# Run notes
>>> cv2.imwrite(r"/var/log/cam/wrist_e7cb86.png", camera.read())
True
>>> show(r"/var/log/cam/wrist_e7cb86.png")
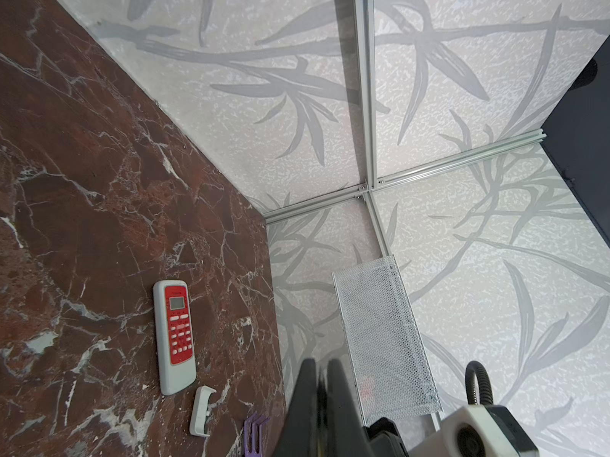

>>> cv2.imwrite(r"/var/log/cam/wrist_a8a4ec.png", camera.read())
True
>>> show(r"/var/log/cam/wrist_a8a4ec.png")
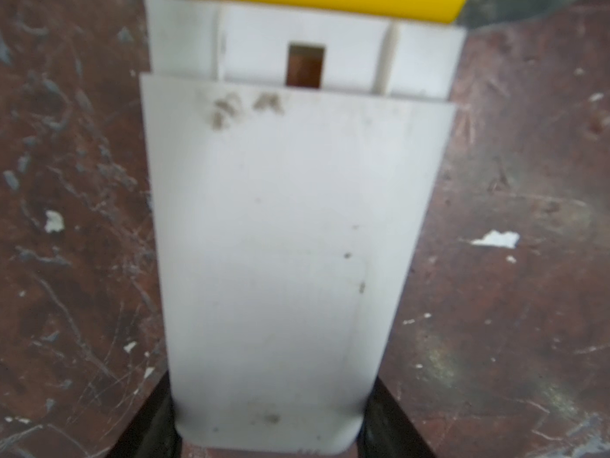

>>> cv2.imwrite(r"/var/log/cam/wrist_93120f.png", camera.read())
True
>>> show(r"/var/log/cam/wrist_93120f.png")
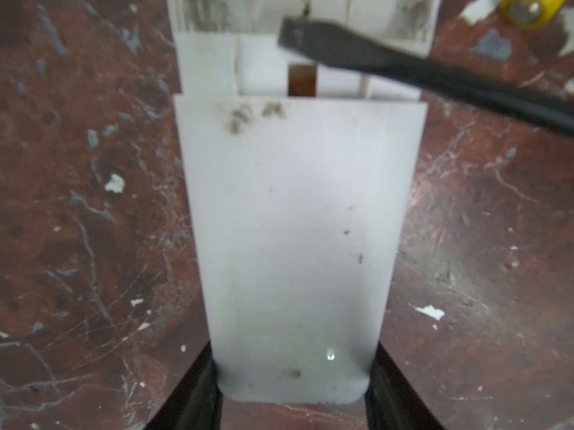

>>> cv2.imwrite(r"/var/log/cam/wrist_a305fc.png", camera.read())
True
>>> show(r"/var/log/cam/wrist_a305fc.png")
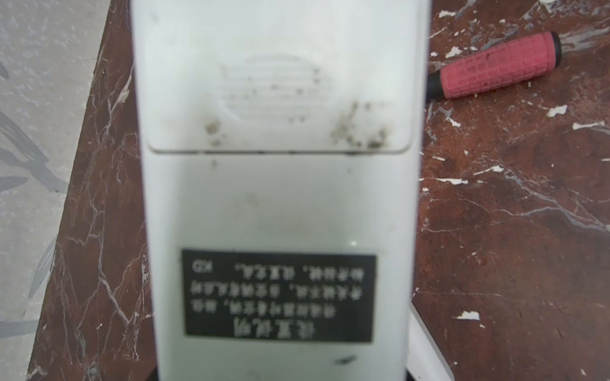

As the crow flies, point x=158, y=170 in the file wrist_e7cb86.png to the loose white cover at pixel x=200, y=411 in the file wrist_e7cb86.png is 13.6 inches.
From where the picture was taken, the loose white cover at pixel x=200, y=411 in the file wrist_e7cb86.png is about 14.8 inches away.
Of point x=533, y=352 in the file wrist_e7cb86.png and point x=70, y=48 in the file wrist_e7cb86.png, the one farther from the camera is point x=533, y=352 in the file wrist_e7cb86.png.
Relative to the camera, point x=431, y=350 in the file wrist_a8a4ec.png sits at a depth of 3.8 inches.
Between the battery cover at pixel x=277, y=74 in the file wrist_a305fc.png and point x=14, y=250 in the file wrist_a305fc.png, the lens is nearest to the battery cover at pixel x=277, y=74 in the file wrist_a305fc.png.
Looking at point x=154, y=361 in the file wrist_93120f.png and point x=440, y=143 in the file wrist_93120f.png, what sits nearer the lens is point x=440, y=143 in the file wrist_93120f.png.
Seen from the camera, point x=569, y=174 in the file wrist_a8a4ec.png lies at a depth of 2.9 inches.
